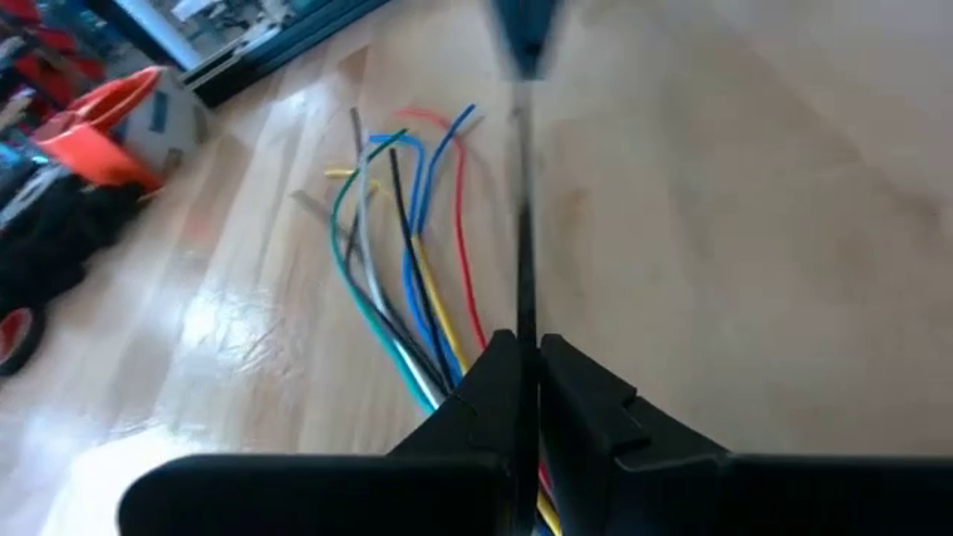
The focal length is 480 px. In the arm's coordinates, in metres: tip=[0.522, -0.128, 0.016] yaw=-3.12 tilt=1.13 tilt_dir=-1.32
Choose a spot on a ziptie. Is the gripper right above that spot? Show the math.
Ziptie: at (520, 224)
Where the gripper would land: (556, 395)
Error right in the picture: about -0.005 m
Error up in the picture: about 0.064 m
Picture right, in the arm's axes = (cos(yaw), sin(yaw)) = (cos(-3.12), sin(-3.12)) = (-1.000, -0.022)
Picture up, in the arm's axes = (-sin(yaw), cos(yaw)) = (0.022, -1.000)
Move = error right * picture right + error up * picture up = -0.005 * (-1.000, -0.022) + 0.064 * (0.022, -1.000) = (0.006, -0.064) m
Target = tip + move = (0.522, -0.128) + (0.006, -0.064) = (0.528, -0.192) m
Length of the move = sqrt(0.006^2 + (-0.064)^2) = 0.064 m
Lined up (within 0.02 m)? 0.064 >= 0.02, so no
